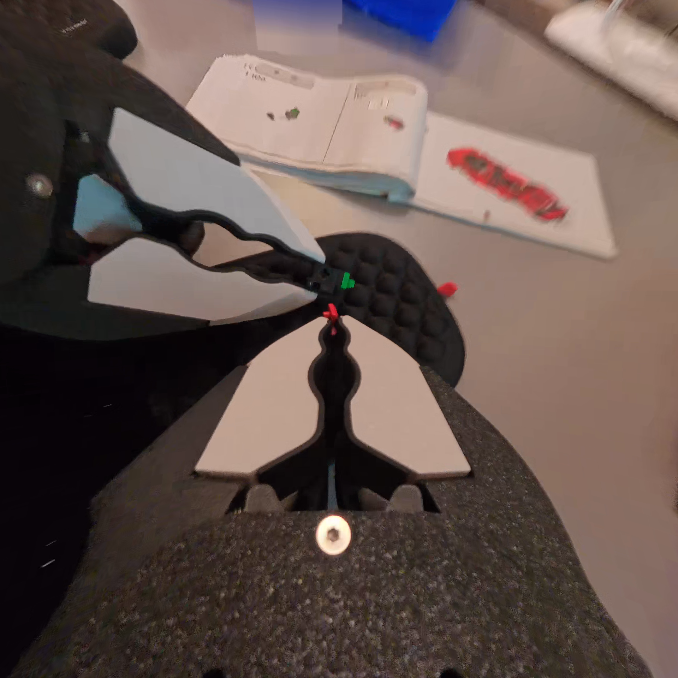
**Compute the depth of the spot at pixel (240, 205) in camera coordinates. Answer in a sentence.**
From the viewpoint of this photo, the spot at pixel (240, 205) is 117 mm away.

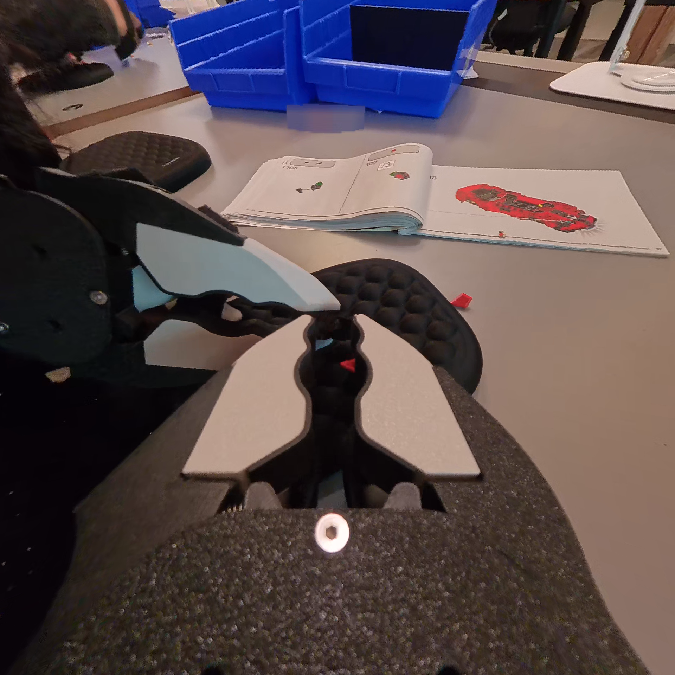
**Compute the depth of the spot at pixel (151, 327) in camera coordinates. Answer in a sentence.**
From the viewpoint of this photo, the spot at pixel (151, 327) is 140 mm away.

